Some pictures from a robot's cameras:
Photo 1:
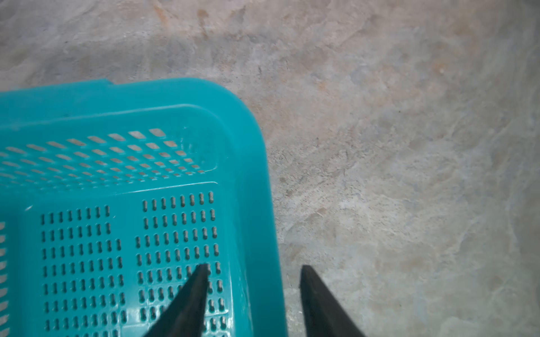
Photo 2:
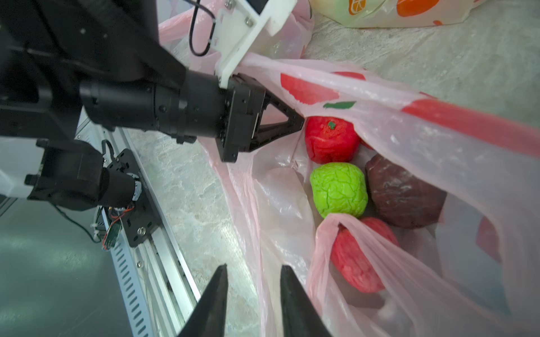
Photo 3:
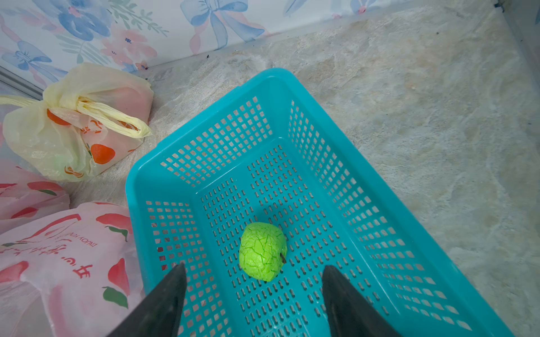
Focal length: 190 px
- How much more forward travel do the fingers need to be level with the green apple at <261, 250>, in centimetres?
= 10.0
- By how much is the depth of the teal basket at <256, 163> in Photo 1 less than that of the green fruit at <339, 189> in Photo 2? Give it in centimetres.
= 10.9
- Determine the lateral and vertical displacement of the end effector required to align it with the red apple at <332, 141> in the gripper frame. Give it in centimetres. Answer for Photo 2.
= right 8.2, up 1.7
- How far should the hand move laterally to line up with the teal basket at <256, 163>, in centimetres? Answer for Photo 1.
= left 0.2
